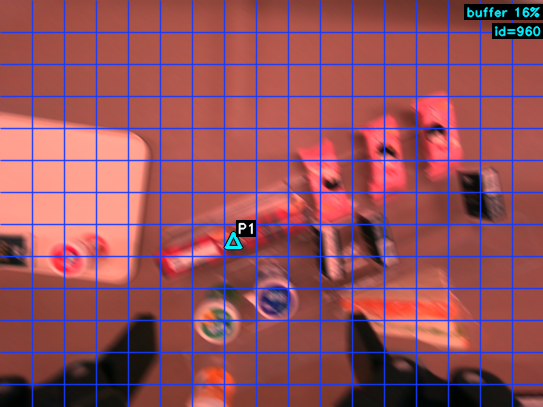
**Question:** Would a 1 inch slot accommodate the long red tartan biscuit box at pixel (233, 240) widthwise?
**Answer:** no

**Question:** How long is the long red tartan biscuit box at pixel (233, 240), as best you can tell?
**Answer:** 9.3 inches

